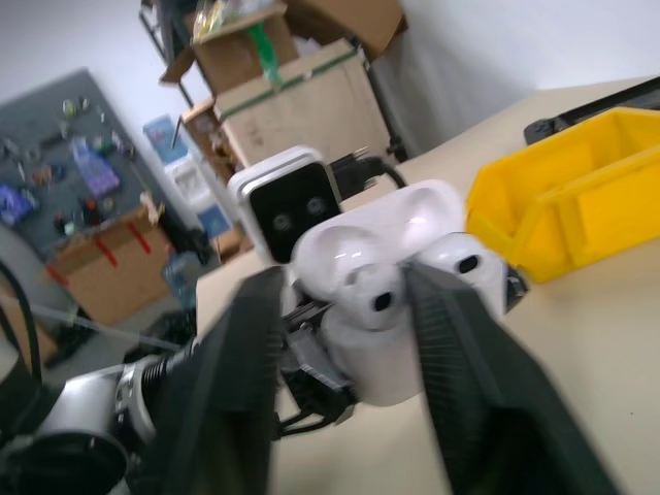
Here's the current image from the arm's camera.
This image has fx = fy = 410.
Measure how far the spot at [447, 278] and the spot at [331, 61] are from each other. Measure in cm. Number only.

106.3

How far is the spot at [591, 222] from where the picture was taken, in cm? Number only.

31.4

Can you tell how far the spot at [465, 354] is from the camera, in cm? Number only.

6.6

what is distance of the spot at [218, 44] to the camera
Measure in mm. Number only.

981

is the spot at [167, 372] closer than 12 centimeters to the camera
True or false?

false

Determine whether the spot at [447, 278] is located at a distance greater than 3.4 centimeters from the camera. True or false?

true

